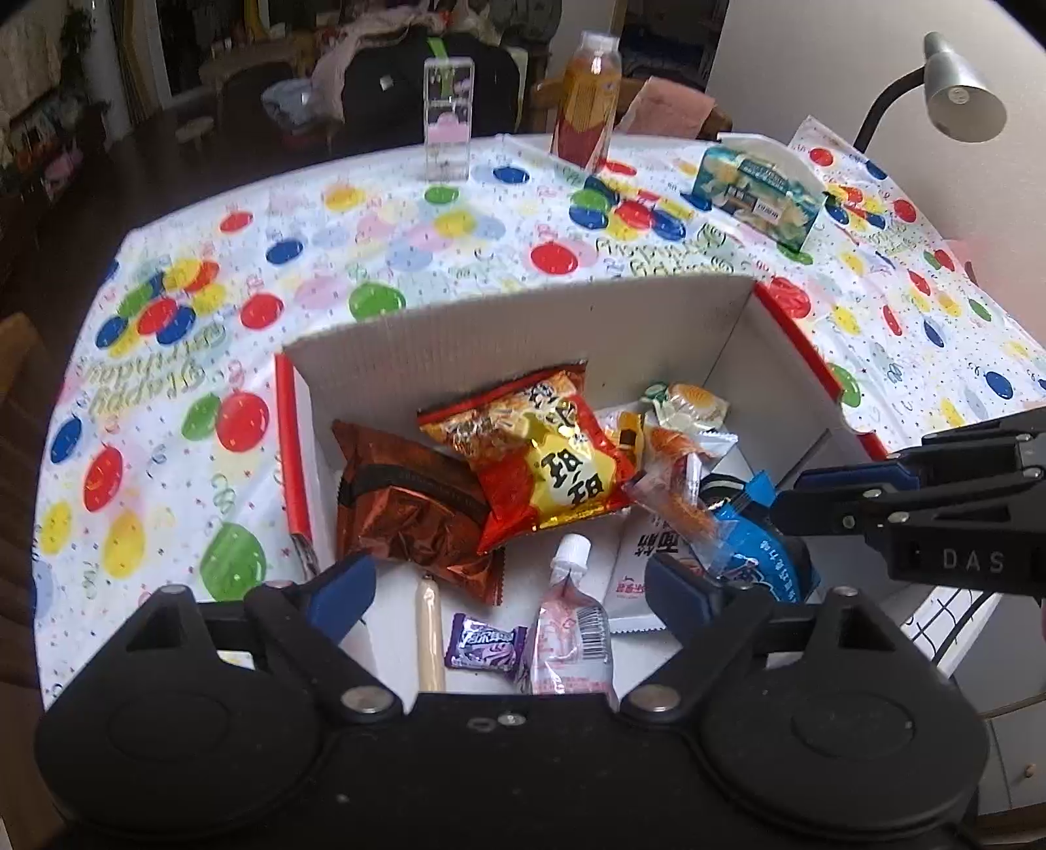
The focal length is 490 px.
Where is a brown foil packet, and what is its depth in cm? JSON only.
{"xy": [408, 503], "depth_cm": 22.7}
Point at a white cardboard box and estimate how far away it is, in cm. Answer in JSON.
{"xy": [703, 329], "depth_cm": 29.6}
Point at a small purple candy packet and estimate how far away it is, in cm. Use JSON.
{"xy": [477, 645], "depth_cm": 23.3}
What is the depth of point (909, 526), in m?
0.109
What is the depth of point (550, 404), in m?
0.254
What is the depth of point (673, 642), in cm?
24.7
